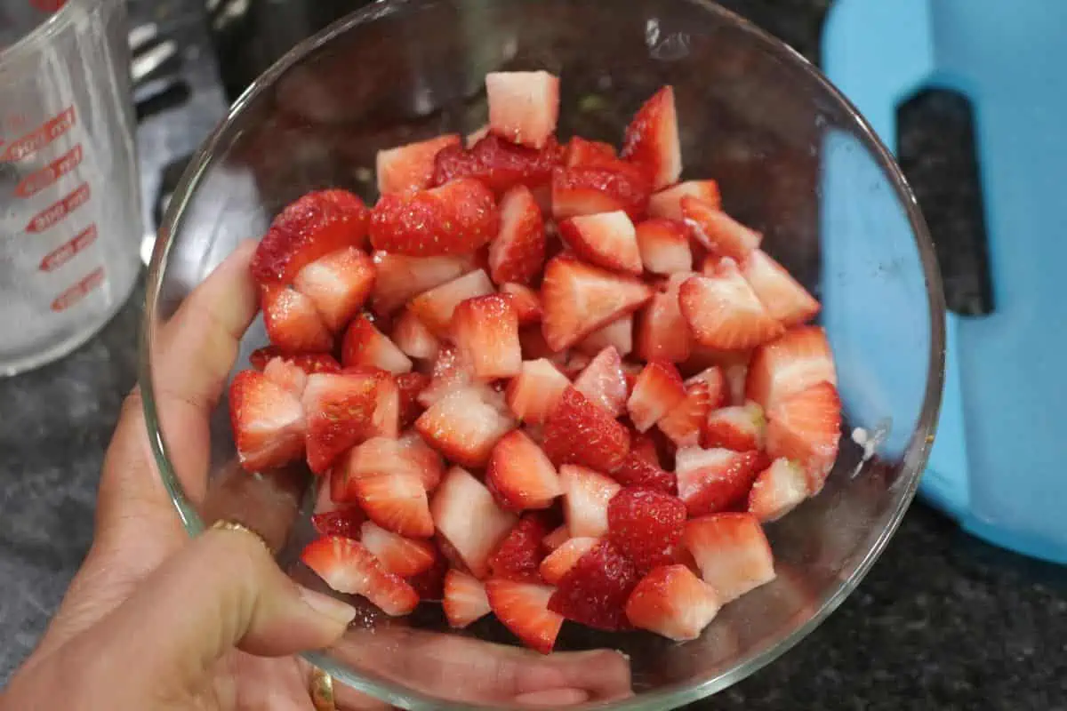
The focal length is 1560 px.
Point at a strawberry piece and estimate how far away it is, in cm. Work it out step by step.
Pixel: (436, 219)
Opposite edges: (369, 229), (497, 211)
Span in pixels = √((497 − 369)² + (229 − 211)²) = 129 px
Real span ≈ 3.2 cm
Distance = focal length × real span ÷ span in pixels = 1560 × 3.2 ÷ 129 = 38.7 cm
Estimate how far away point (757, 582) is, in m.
0.36
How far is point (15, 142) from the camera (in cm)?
39.1
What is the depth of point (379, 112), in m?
0.42
